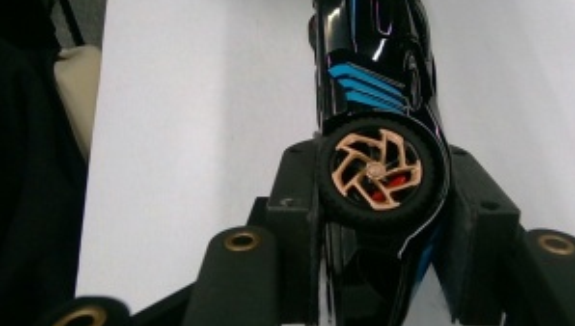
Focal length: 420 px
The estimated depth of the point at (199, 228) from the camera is 14.5 centimeters.
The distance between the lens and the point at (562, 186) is 13.7 centimeters.
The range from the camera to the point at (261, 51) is 17.7 centimeters.
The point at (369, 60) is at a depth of 9.0 centimeters.
